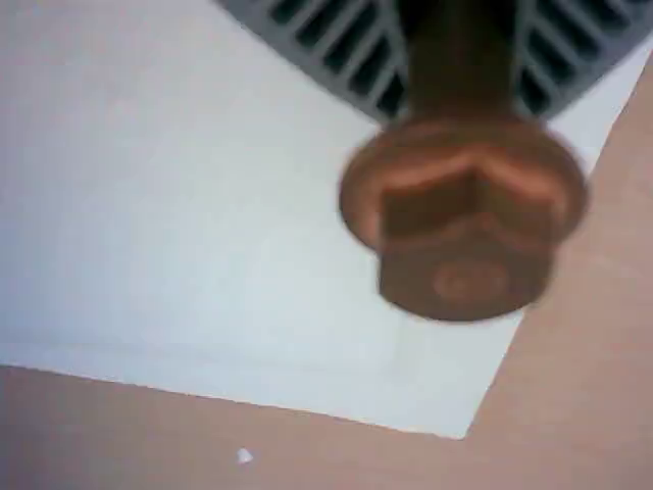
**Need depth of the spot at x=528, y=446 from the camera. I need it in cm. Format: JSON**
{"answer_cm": 28.0}

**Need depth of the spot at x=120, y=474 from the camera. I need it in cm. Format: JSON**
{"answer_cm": 30.0}

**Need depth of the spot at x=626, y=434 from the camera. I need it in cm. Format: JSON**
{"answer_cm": 27.6}

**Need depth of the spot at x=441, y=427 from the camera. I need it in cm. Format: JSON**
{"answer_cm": 28.7}

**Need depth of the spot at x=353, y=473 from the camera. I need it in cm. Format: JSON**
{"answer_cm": 28.5}

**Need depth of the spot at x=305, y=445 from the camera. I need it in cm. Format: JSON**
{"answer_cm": 29.6}

